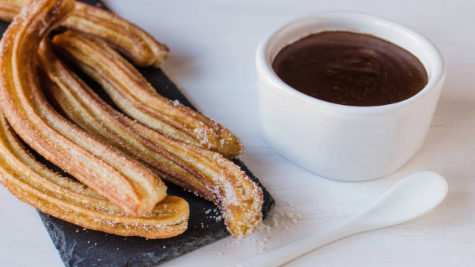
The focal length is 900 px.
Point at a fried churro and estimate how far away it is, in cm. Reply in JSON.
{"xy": [158, 148], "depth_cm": 41.8}
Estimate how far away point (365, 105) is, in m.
0.413
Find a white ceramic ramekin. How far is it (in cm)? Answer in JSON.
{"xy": [342, 124], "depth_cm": 40.6}
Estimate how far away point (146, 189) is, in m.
0.384
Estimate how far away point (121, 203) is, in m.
0.382
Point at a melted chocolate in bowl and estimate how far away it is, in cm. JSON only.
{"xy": [350, 69], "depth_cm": 43.6}
